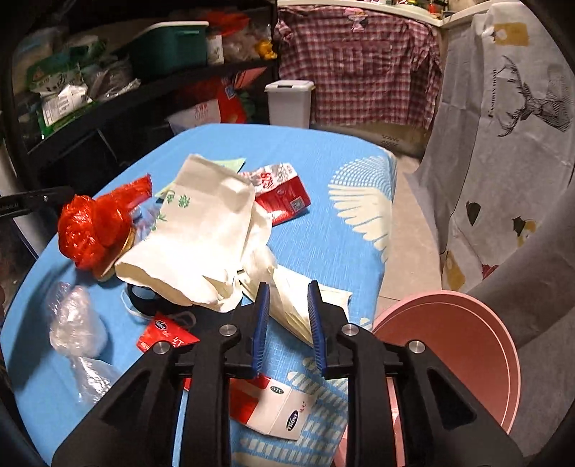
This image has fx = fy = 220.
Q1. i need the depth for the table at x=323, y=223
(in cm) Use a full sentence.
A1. The distance from the camera to the table at x=323, y=223 is 23.0 cm.

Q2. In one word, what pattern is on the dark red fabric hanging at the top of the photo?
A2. Plaid

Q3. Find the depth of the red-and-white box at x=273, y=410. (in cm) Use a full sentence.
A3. As far as I can tell, the red-and-white box at x=273, y=410 is 9.3 cm from the camera.

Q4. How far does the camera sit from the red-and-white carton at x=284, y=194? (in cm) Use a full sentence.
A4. From the lens, the red-and-white carton at x=284, y=194 is about 22.6 cm away.

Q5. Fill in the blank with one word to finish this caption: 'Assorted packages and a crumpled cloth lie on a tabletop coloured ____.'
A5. Blue

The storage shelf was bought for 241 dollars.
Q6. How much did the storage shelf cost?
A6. 241 dollars

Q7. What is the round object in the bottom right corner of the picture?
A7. A pink tub

